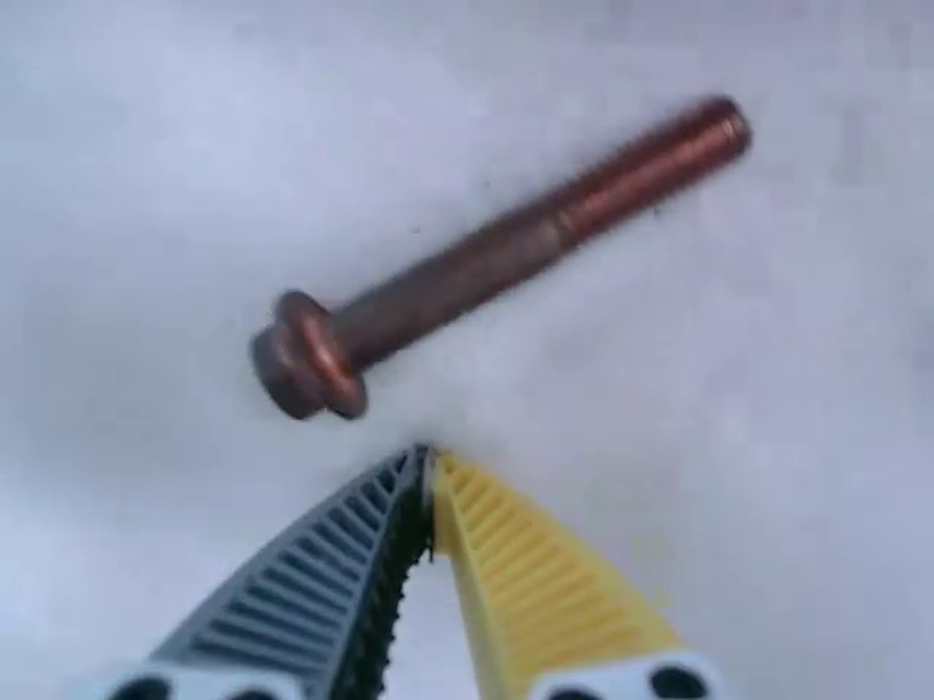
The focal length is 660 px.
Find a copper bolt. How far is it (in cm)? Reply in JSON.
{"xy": [496, 263], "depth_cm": 11.3}
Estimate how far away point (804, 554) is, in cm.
14.1
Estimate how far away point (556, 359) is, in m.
0.124
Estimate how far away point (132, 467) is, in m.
0.136
